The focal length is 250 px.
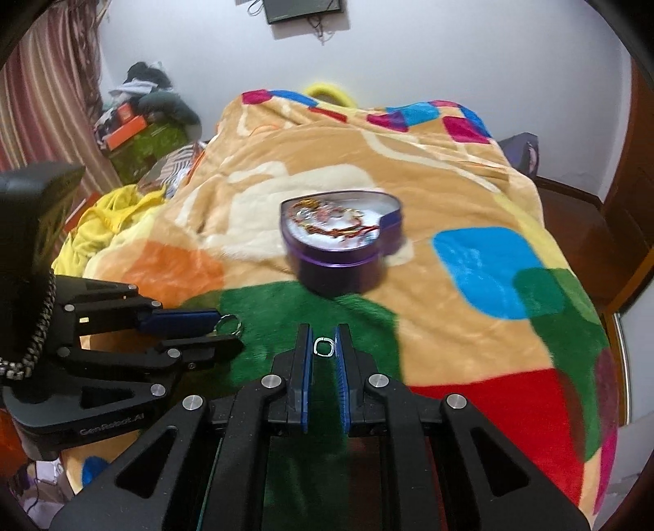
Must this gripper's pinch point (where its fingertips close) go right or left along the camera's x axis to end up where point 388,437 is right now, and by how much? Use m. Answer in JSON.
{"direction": "right", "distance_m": 0.018}

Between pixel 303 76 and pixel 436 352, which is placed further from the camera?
pixel 303 76

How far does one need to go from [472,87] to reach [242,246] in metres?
1.433

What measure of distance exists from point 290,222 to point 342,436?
14.4 centimetres

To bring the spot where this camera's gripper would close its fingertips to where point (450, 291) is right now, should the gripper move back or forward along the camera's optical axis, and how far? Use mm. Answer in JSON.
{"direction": "forward", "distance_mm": 26}

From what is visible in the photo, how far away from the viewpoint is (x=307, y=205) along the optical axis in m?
0.211

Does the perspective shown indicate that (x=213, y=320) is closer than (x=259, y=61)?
Yes

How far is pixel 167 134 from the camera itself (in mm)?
1295

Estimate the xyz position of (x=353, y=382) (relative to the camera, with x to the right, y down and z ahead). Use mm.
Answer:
(12, 38, 80)

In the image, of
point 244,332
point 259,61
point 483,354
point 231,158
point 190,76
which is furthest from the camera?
point 190,76

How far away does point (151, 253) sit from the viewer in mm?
201

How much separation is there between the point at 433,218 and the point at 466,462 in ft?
0.684

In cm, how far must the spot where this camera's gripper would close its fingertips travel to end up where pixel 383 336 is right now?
3.6

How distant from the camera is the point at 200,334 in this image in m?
0.157

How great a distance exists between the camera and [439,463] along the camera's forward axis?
5.4 cm

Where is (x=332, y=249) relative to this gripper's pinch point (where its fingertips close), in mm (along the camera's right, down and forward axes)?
(7, -49, 20)

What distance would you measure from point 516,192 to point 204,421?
503 millimetres

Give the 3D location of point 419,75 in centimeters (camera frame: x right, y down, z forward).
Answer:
(51.4, -99.6, 92.8)

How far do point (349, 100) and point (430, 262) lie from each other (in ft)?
4.353

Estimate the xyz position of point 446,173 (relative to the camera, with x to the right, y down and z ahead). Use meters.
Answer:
(0.155, -0.118, 0.264)

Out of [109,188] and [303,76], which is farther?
[109,188]

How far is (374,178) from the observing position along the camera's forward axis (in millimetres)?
271

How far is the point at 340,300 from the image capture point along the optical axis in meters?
0.160

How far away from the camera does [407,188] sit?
0.250m

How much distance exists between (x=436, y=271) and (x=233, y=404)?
0.158 metres

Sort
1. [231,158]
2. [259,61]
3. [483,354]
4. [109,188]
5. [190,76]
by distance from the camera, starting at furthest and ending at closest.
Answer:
[109,188] → [190,76] → [259,61] → [231,158] → [483,354]

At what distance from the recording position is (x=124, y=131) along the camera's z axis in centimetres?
100.2
